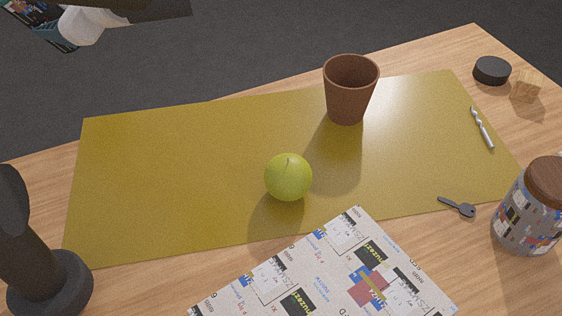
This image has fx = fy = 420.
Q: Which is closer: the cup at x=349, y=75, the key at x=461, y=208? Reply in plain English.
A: Of the cup at x=349, y=75 and the key at x=461, y=208, the one in front from the camera's view is the key.
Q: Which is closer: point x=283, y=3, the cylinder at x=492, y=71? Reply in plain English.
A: Of point x=283, y=3 and the cylinder at x=492, y=71, the one in front from the camera's view is the cylinder at x=492, y=71.
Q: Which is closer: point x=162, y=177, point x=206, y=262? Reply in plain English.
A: Of point x=162, y=177 and point x=206, y=262, the one in front from the camera's view is point x=206, y=262.
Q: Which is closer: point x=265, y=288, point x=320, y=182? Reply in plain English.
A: Of point x=265, y=288 and point x=320, y=182, the one in front from the camera's view is point x=265, y=288.
